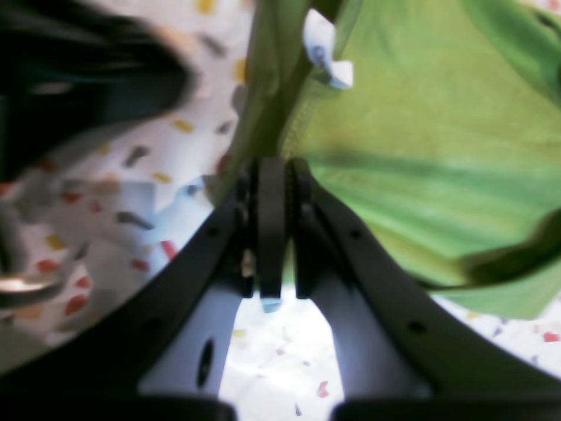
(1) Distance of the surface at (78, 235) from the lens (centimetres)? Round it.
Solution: 17
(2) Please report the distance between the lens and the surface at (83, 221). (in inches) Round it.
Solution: 7
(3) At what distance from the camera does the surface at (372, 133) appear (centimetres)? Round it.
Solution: 16
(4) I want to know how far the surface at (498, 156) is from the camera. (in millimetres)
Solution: 174
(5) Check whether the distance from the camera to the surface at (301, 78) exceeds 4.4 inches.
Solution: Yes
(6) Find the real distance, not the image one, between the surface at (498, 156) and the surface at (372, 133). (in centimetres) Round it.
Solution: 7
